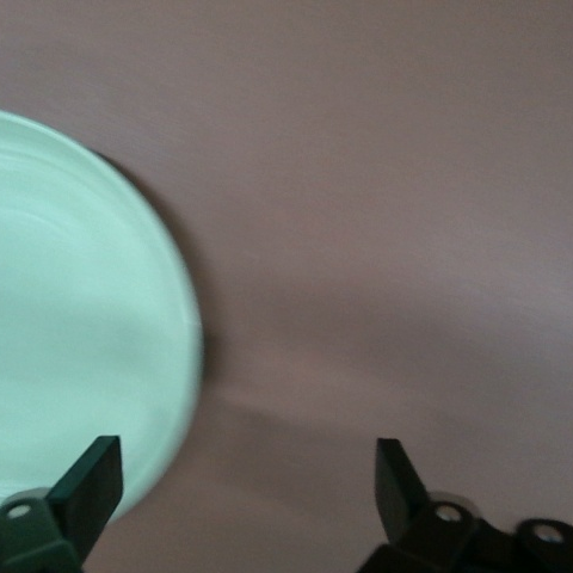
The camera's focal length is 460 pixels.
**How much reach is still needed along the approach axis to get level with the pale green plate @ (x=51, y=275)? Roughly is fine. Tell me briefly.**
Approx. 5 cm.

**Is the pale green plate located at the right of the gripper, in this picture?**
No

**in the cam frame, jaws up or down toward the pale green plate
Tell me briefly.**
Up, toward the pale green plate.

